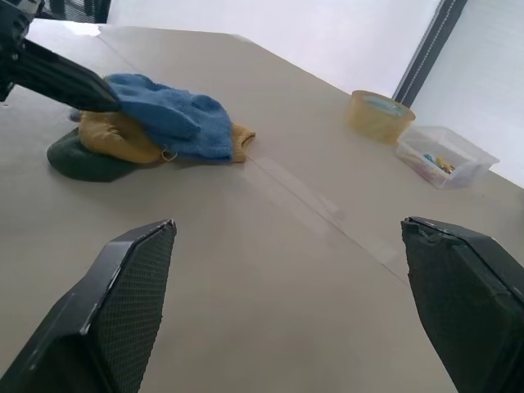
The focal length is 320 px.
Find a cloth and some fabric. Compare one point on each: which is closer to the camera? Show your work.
Cloth: pixel (190, 124), depth ≈ 30.9 cm
Fabric: pixel (111, 134), depth ≈ 27.6 cm
Compare the depths: 27.6 < 30.9
Closer to the camera: fabric
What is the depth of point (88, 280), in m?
0.064
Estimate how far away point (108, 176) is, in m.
0.281
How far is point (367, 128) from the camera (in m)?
0.533
